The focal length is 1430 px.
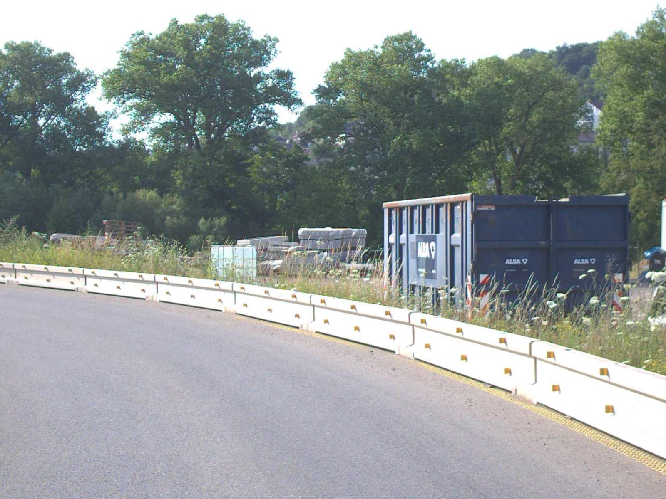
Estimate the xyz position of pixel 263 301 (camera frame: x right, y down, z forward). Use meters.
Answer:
(-1.12, 0.82, 22.90)

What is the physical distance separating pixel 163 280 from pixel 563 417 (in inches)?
677

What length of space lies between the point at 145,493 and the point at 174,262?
68.9ft

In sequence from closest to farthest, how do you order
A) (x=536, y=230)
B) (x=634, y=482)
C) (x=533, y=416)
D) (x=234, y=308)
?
(x=634, y=482)
(x=533, y=416)
(x=536, y=230)
(x=234, y=308)

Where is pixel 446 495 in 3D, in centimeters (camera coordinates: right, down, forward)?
(64, 139, 807)

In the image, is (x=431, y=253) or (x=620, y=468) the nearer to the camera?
(x=620, y=468)

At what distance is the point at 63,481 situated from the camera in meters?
8.61

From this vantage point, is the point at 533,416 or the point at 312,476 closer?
the point at 312,476

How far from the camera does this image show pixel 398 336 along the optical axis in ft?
54.5

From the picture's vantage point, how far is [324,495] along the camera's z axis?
8.10 meters

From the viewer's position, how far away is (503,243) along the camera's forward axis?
21.6 meters

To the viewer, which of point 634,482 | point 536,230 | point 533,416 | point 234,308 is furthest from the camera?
point 234,308

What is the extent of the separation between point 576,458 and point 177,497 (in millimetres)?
2751

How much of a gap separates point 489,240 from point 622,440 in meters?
11.8

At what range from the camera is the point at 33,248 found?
1408 inches

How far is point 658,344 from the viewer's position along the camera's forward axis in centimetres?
1187

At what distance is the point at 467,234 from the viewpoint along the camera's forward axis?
22.8 metres

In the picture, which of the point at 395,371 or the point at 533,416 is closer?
the point at 533,416

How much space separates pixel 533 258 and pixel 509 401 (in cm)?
958

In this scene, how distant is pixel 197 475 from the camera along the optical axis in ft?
28.6

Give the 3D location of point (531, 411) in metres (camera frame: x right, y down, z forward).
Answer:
(1.62, 1.31, 11.66)

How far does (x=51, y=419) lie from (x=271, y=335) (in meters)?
8.23

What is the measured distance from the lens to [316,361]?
1582 centimetres
